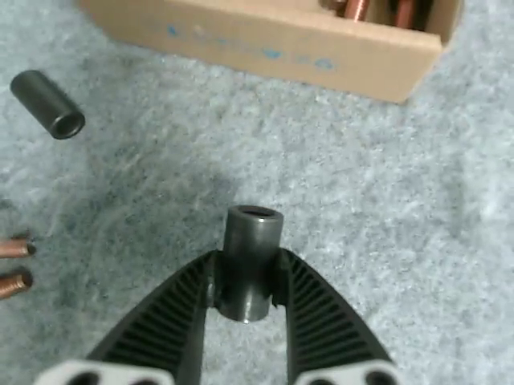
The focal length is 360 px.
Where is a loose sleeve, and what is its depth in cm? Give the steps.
Pixel: (48, 104)
Edges: (34, 116), (61, 90)
Apparent size = sqrt((61 - 34)**2 + (116 - 90)**2) = 37 px
True size ~ 1.8 cm
Distance = focal length * true size / apparent size = 360 * 1.8 / 37 = 17.5 cm
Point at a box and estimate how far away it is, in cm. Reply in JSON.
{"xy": [265, 41], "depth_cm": 14.6}
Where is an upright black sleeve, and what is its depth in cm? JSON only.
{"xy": [253, 228], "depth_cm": 11.5}
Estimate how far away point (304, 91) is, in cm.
17.6
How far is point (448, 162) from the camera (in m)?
0.164
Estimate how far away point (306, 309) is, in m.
0.098
